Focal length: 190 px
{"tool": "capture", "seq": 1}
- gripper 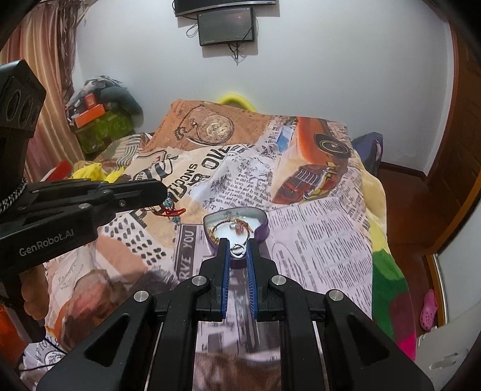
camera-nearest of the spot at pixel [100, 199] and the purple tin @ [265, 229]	the spot at pixel [100, 199]
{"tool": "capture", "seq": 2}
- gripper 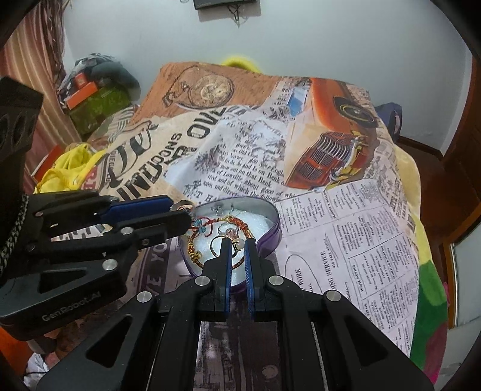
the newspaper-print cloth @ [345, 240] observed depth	16.7 cm
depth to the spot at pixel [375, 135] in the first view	102.5 cm
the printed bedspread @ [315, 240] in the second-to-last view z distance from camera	27.0 cm
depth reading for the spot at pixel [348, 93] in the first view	104.2 cm
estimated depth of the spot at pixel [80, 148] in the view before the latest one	129.3 cm
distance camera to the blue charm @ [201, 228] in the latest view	18.4 cm
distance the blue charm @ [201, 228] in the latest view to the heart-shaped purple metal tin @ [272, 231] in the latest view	7.1 cm
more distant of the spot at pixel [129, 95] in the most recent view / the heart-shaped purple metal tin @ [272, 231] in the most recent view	the spot at pixel [129, 95] in the most recent view
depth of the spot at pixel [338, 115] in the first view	118.9 cm
